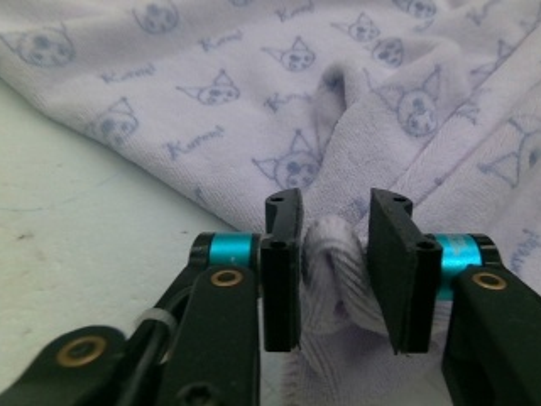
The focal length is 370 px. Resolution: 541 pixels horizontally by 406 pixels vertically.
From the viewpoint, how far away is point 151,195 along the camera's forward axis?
0.501 ft

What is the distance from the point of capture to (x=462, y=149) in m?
0.13

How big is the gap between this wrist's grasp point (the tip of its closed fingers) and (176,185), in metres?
0.07

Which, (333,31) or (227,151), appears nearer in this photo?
(227,151)

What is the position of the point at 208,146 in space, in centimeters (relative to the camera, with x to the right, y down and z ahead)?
(-2.7, -2.5, 16.2)

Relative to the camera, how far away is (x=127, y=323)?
12.5 cm

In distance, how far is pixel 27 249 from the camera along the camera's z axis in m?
0.14

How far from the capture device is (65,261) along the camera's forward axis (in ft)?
0.45

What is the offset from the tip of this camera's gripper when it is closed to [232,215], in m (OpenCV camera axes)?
(-0.033, -0.002, 0.027)

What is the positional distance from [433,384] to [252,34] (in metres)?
0.20

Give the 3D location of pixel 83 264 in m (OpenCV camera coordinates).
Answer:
(-0.066, 0.022, 0.135)

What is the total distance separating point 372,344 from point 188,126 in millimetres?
122

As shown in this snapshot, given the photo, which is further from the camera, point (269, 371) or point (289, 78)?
point (289, 78)

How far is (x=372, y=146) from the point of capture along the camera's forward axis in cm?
14.3

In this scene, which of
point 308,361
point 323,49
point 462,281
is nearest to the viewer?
point 462,281

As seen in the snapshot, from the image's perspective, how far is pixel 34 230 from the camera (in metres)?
0.14

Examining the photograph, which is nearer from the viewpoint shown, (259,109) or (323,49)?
(259,109)

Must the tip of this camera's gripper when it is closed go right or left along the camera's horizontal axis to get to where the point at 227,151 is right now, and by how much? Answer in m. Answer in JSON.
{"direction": "left", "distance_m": 0.038}

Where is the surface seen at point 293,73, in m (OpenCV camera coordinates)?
(0.013, -0.070, 0.197)

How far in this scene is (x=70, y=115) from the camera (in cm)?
16.8

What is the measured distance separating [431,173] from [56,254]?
5.47 inches

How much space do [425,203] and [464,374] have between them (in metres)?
0.06

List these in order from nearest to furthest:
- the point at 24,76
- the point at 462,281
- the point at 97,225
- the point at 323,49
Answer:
the point at 462,281, the point at 97,225, the point at 24,76, the point at 323,49

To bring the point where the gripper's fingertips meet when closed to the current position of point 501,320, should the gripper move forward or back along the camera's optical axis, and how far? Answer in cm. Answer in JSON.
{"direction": "back", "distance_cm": 5.4}

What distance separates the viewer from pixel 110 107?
173 mm

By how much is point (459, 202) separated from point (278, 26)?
0.532 feet
